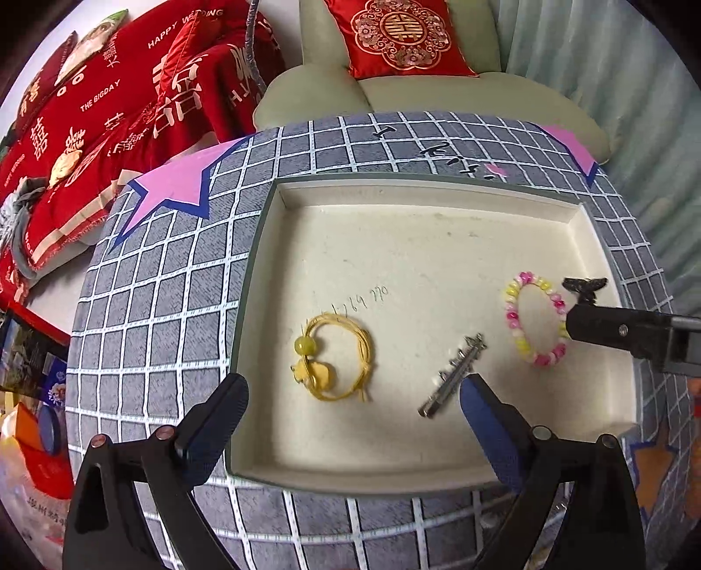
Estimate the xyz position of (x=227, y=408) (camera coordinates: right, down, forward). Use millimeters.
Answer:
(-47, 40, 86)

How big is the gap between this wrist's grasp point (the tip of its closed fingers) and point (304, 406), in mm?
50

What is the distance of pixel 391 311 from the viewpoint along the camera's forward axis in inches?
6.98

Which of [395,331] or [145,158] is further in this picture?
[145,158]

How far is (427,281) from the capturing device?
18.5 centimetres

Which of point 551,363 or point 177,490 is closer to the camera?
point 177,490

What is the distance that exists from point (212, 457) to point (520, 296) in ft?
0.691

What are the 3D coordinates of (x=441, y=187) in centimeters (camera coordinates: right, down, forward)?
(7.1, -9.0, 19.7)

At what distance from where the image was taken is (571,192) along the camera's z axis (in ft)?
0.763

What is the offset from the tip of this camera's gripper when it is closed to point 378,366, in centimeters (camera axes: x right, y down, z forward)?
(1.5, 0.6, 3.3)

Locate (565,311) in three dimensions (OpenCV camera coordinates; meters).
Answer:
(0.168, 0.009, 0.167)

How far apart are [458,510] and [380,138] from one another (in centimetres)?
34.6

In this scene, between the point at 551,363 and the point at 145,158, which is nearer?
the point at 551,363

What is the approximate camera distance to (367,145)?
258 millimetres

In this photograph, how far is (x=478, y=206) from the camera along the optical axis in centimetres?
20.8

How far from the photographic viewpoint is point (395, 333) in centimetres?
17.1

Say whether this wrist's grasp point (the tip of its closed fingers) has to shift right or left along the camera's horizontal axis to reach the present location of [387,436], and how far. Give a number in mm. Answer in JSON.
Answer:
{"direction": "right", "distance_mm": 21}

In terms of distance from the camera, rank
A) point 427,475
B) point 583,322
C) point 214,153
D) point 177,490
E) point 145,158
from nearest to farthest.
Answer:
point 177,490 < point 583,322 < point 427,475 < point 214,153 < point 145,158

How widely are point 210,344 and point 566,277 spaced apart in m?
0.296

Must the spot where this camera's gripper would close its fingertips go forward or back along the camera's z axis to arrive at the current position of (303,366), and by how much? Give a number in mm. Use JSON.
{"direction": "forward", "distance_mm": 27}

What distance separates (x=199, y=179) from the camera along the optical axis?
0.848ft

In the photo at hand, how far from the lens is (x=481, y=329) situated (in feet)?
0.555

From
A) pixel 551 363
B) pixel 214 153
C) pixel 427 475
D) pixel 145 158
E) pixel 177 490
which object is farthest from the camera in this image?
pixel 145 158

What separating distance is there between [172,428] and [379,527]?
137 millimetres

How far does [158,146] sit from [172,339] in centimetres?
69.8

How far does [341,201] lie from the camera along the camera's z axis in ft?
0.706

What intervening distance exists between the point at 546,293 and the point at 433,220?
0.112 m
